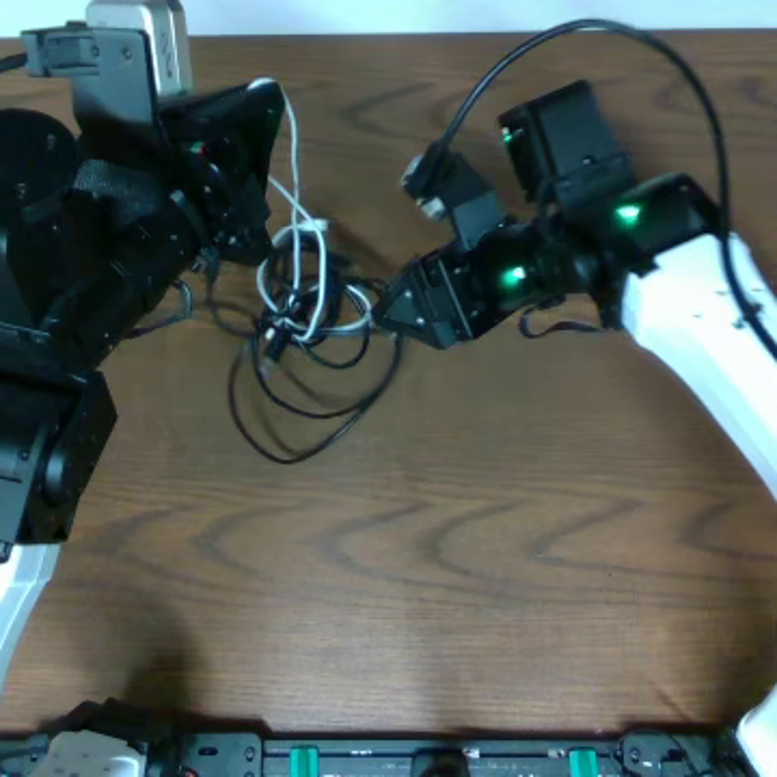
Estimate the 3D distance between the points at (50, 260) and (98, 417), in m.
0.074
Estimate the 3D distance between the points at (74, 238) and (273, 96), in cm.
18.5
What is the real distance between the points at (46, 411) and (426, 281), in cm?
34.5
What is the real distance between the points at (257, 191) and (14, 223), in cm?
18.2
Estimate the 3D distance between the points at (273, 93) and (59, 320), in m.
0.187
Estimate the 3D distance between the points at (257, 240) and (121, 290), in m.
0.074
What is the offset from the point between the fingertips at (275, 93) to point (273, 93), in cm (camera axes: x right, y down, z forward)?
0.0, 0.4, -1.2
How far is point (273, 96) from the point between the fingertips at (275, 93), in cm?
1.3
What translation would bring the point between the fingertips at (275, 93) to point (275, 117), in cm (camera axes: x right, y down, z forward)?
0.1, 1.5, -0.7
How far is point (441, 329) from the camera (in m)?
0.699
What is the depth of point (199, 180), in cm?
46.9
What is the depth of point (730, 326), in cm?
50.3
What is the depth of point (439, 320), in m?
0.698
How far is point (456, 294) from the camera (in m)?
0.674
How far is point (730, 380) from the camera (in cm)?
49.6
